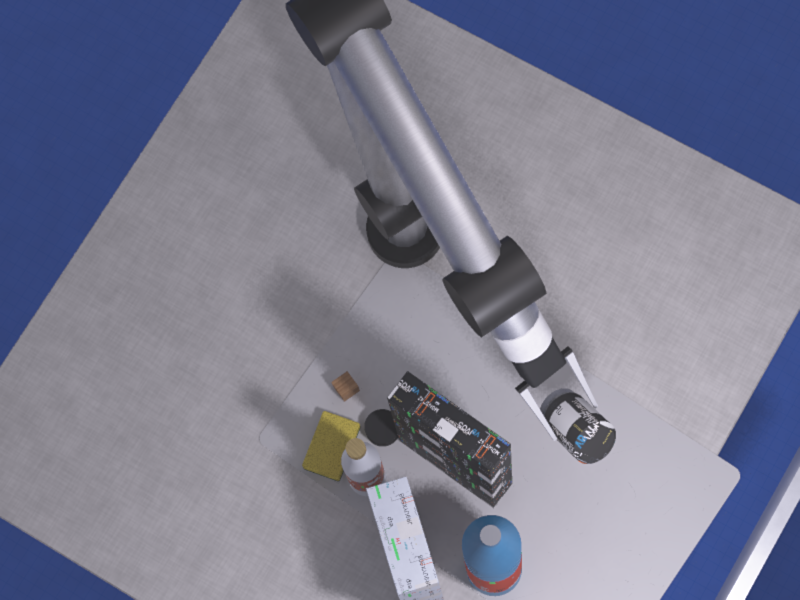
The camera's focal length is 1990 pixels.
Looking at this photo, what's the depth of the box at [404, 541]?
a: 16 ft
b: 10 ft
-> b
Tell me how far into the scene the sponge at [330, 445] sits, measured from the camera.
a: 16 ft
b: 10 ft
-> b
Depth to the cube at [345, 386], please.
a: 11 ft
b: 5 ft
-> a
How far is pixel [481, 521] from me, looking through this camera?
a: 33 ft
b: 22 ft
c: 10 ft
d: 15 ft
-> c
How far does the bottle at [492, 555] lie from the point of view of this shot?
a: 9 ft
b: 16 ft
c: 26 ft
d: 42 ft
-> a
Depth estimate for pixel [482, 577], please.
a: 18 ft
b: 10 ft
c: 61 ft
d: 33 ft
-> b
How far away from the viewer does pixel [490, 557] sit?
a: 20 ft
b: 9 ft
-> b
Estimate, in the real 3D scene, the distance from the sponge at [330, 445] to the box at [404, 541]. Roughly is fine.
-> 1 ft
